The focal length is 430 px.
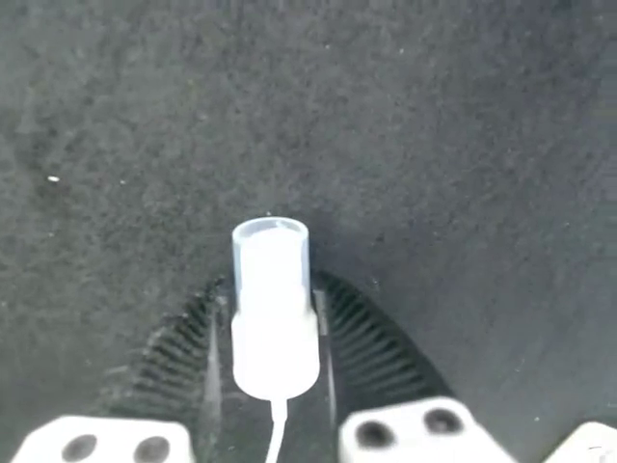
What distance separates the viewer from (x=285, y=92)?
0.355 ft

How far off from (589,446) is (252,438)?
0.139 meters

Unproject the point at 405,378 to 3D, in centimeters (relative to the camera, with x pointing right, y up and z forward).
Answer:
(1.8, -3.1, 9.1)

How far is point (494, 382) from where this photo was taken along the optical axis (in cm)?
15.8

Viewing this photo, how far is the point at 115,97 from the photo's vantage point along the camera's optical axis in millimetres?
102

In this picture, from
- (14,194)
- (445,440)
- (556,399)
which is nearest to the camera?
(445,440)

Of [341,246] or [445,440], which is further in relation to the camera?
[341,246]

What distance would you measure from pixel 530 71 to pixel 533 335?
0.291ft

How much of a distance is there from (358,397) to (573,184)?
3.74 inches

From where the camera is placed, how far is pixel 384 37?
4.24 inches

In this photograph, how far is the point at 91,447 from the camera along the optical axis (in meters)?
0.075

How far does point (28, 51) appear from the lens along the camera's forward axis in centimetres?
9.6

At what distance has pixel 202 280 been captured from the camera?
12.2 centimetres

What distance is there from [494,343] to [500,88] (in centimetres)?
8.5

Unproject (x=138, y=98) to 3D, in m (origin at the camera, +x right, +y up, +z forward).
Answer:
(-0.042, 0.031, 0.103)

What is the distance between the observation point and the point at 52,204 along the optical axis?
0.357 ft

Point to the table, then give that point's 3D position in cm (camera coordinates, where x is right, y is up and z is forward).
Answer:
(454,125), at (3.7, 2.9, 11.9)

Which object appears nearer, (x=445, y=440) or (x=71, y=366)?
(x=445, y=440)
